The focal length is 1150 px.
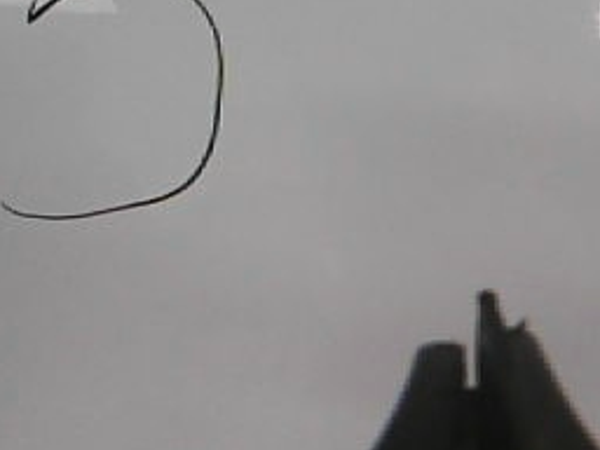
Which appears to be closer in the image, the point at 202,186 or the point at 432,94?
the point at 432,94

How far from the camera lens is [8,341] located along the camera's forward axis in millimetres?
446

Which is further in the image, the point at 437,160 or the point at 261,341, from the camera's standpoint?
the point at 261,341

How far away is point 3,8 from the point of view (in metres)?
0.434

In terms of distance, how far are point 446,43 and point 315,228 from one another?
0.078 metres

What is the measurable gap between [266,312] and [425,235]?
2.49 inches

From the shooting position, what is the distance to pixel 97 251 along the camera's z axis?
43.1 cm

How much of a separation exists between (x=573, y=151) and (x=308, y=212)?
0.309 feet

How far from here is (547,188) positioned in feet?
1.232

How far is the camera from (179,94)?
415mm

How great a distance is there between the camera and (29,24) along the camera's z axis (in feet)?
1.415

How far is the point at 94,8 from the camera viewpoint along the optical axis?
422mm

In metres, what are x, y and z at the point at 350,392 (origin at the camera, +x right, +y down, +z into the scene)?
(0.018, 0.057, 0.405)

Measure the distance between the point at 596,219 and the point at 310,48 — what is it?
114 millimetres

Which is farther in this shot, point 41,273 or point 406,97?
point 41,273

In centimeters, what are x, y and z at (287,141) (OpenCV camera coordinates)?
(-0.5, -2.9, 40.4)

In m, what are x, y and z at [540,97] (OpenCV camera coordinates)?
(0.079, -0.042, 0.374)

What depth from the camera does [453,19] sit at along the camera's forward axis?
1.250ft

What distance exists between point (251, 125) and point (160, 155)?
0.036 m

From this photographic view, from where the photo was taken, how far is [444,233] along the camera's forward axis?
388mm

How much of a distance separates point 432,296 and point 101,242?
0.400ft
